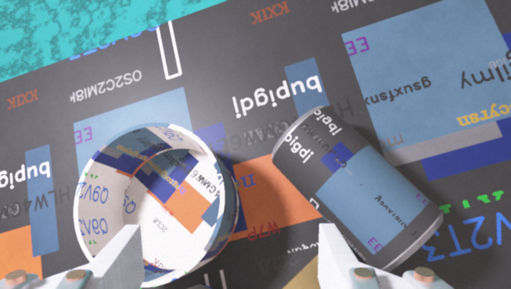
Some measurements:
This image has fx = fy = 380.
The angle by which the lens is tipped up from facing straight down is 18 degrees.
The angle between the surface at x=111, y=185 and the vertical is 6 degrees.
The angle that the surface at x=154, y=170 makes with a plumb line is 90 degrees.
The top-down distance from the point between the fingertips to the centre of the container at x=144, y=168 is 0.114m.
